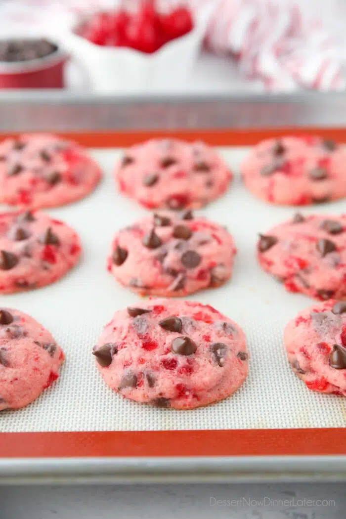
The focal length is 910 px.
width of the red cherry near (176, 22)?
A) 4.8 cm B) 19.8 cm C) 2.4 cm D) 9.8 cm
=> C) 2.4 cm
The white bowl near (135, 63) is how far from the red cherry near (176, 22)?
A) 4.2 cm B) 9.2 cm
=> A) 4.2 cm
Estimate the physical length of the cookie near (172, 354) from the picture.
A) 20.1 cm B) 12.2 cm C) 7.5 cm
=> C) 7.5 cm
Estimate how far from the lens the red cherry near (176, 22) is.
A) 63.7 cm B) 41.2 cm
=> A) 63.7 cm
